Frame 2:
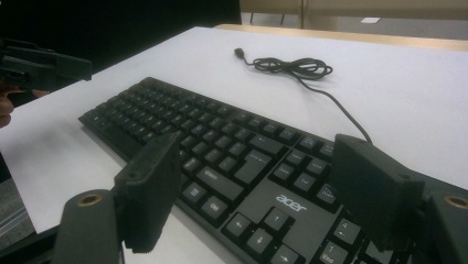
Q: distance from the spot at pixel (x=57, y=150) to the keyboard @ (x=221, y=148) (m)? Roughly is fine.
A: 0.23 m
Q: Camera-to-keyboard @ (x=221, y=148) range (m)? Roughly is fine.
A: 0.23 m
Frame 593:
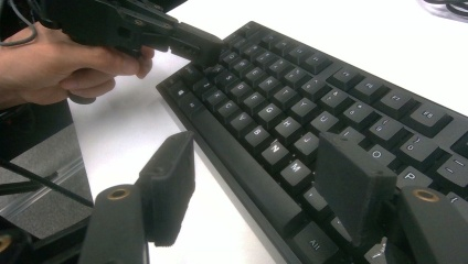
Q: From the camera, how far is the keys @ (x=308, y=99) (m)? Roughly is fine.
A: 0.17 m
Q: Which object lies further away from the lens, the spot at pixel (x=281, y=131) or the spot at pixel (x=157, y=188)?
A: the spot at pixel (x=281, y=131)
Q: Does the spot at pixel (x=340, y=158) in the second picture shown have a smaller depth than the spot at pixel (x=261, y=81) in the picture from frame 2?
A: yep
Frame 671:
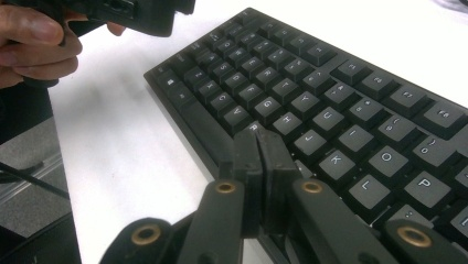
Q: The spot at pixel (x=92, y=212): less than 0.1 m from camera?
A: nope
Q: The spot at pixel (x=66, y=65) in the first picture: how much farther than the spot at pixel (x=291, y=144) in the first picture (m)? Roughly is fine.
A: 0.06 m
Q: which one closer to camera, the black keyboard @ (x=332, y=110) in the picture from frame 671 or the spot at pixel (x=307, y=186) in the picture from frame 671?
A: the spot at pixel (x=307, y=186) in the picture from frame 671
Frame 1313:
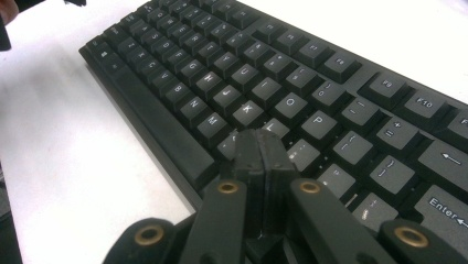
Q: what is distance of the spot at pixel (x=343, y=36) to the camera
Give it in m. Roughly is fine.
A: 0.18 m
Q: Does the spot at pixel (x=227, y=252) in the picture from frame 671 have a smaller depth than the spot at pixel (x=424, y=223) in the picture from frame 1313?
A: yep
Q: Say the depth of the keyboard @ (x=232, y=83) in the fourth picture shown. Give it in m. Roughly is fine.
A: 0.15 m
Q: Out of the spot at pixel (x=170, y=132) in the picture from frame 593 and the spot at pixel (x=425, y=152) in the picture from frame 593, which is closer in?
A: the spot at pixel (x=425, y=152) in the picture from frame 593
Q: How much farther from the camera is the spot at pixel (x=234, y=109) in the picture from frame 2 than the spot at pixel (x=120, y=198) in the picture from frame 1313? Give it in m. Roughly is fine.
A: 0.13 m
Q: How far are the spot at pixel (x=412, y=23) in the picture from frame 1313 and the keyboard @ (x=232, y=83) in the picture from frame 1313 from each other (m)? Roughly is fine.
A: 0.14 m
